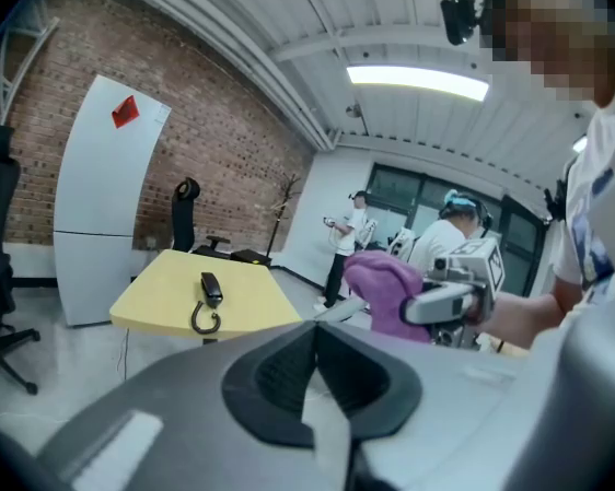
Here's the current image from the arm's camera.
- depth at the spot at pixel <372, 101>: 1.59 m
- dist the spot at pixel <372, 101> to the spot at pixel <287, 123>: 1.26 m
- camera-nearest of the spot at pixel <183, 315> and the spot at pixel <212, 198>: the spot at pixel <183, 315>
- the spot at pixel <298, 196> z-depth: 3.07 m
- camera-to-spot at pixel <194, 121> distance: 1.17 m
